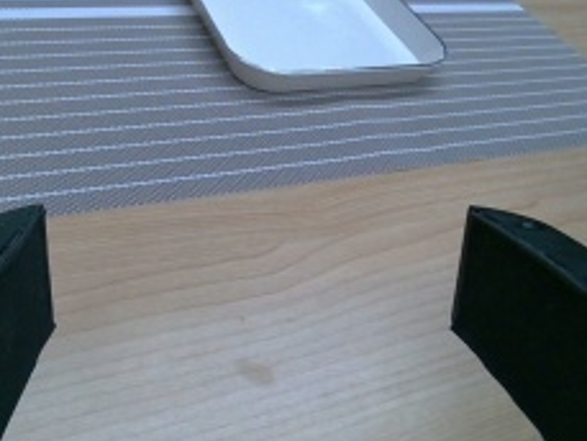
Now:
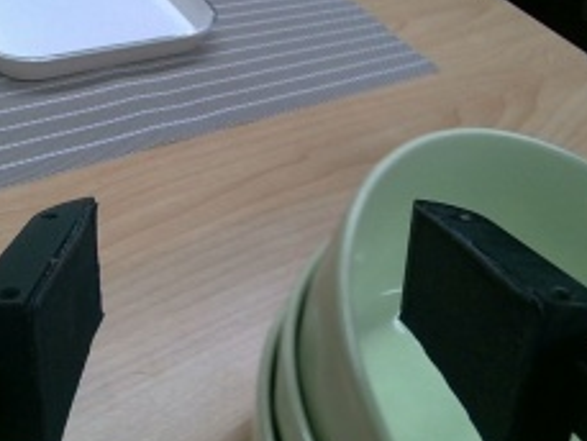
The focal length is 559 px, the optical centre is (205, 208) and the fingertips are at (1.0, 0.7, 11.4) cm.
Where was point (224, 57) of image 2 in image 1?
[447, 92]
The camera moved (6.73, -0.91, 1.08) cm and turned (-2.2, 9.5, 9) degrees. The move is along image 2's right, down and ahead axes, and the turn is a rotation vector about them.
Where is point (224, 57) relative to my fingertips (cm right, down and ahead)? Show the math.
In image 1: (447, 92)
Lens distortion: small
Without the rotation = (447, 92) rotated by (2.2, -9.5, -9) degrees = (324, 48)
Shift in x = 324 - 224 = 100 px
Pixels from centre = 324 - 205 = 119 px
Depth = (focal length * move right - pixels from centre * move ahead) / shift = (559 * 6.73 - 119 * 1.08) / 100 = (3762.07 - 128.52) / 100 = 3633.55 / 100 = 36.3 cm
Right of the camera = (x - centre x) * depth / focal length = (224 - 205) * 36.3 / 559 = 1.2 cm
Down from the camera = (y - centre y) * depth / focal length = (57 - 208) * 36.3 / 559 = -9.8 cm
From the fingertips = (right, down, depth) - fingertips = (1.2, -9.8, 36.3) - (1.0, 0.7, 11.4) = (0.2, -10.5, 24.9) cm
Would closing now pinch that exact spot? no
